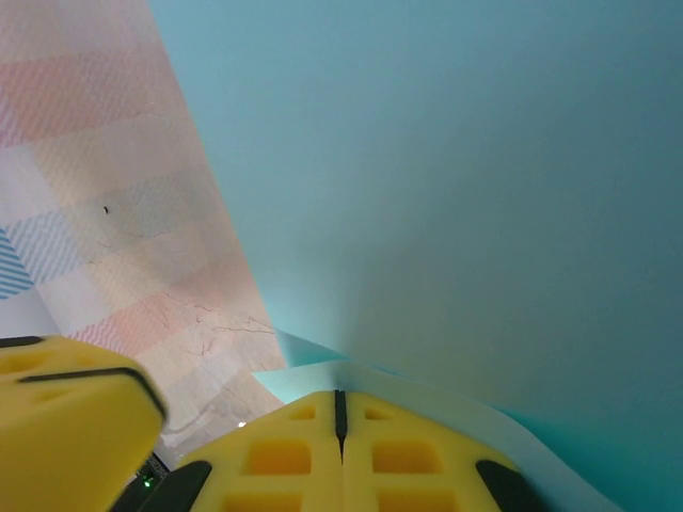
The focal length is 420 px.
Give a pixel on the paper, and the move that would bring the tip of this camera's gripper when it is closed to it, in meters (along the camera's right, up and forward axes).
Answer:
[459,160], offset (0.013, 0.047, -0.042)

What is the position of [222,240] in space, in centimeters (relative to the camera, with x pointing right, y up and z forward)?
(-2.8, 0.4, 10.4)

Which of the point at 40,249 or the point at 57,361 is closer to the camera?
the point at 57,361

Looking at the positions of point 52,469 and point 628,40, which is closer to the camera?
point 628,40

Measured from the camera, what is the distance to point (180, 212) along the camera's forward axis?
0.372 feet

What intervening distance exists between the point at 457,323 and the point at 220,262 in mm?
68

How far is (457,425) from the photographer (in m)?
0.071

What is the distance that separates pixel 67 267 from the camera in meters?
0.279

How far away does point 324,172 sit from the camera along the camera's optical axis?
0.068 meters

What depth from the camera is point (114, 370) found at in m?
0.085

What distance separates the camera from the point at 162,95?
0.305ft

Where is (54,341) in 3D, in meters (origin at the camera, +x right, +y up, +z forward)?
(-0.068, -0.020, 0.100)

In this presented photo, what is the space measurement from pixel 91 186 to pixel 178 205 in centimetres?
7.3

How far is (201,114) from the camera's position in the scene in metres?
0.085

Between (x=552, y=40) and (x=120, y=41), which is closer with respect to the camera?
(x=552, y=40)

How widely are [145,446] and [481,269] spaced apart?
0.072 meters

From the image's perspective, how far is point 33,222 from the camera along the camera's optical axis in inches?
11.74

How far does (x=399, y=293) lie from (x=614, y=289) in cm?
3.1
